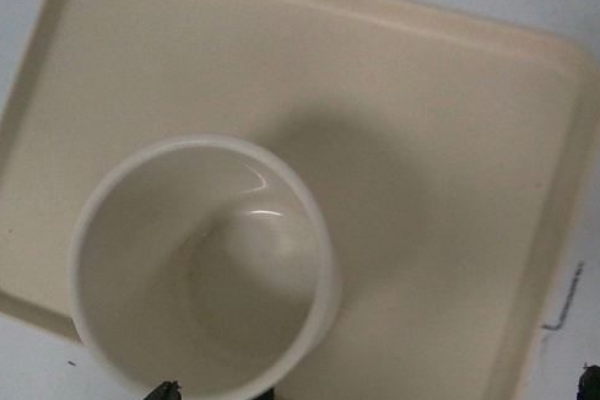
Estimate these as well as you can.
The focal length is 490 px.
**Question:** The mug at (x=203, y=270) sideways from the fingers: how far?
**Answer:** Left: 7.0 centimeters.

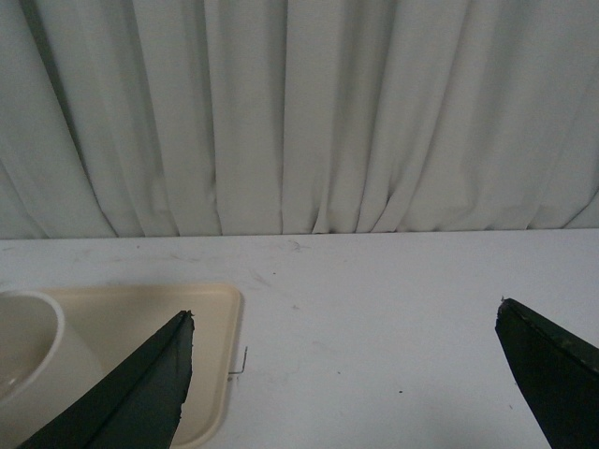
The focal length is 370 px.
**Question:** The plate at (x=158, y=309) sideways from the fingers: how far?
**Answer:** Left: 19.1 centimeters.

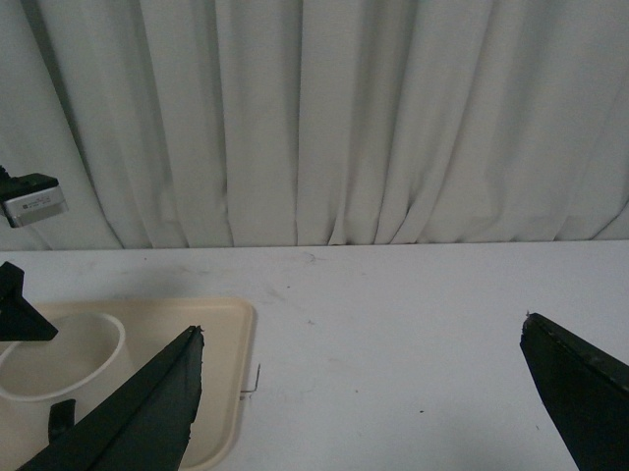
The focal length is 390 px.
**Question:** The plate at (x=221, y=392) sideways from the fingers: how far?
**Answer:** Left: 10.2 centimeters.

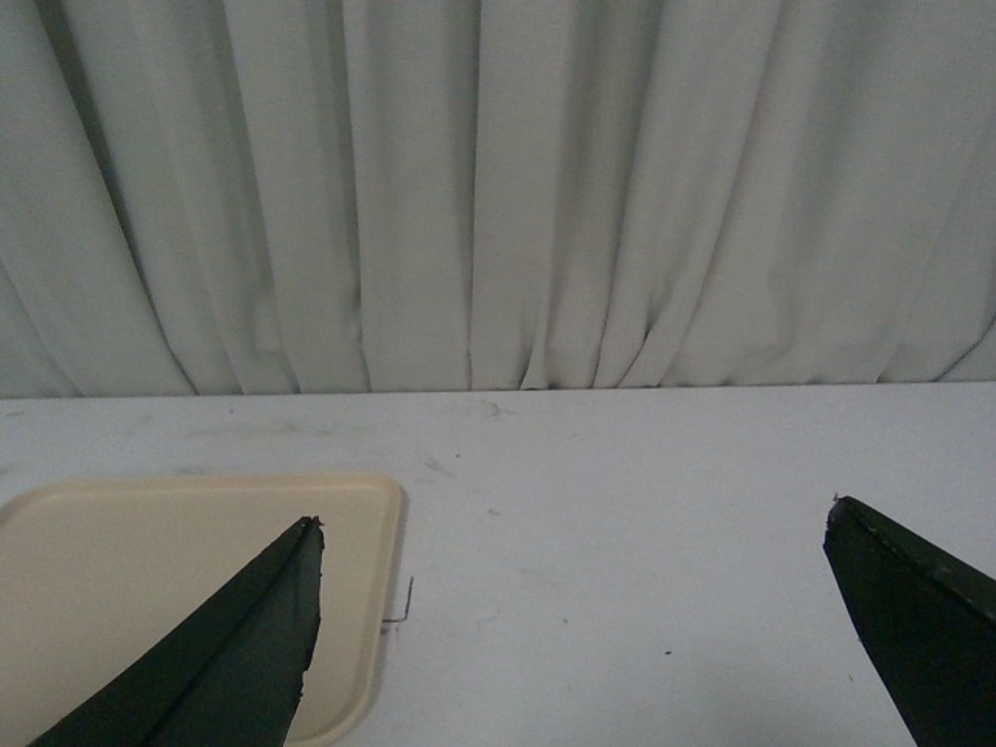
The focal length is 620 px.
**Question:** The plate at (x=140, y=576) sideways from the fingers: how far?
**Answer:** Left: 25.7 centimeters.

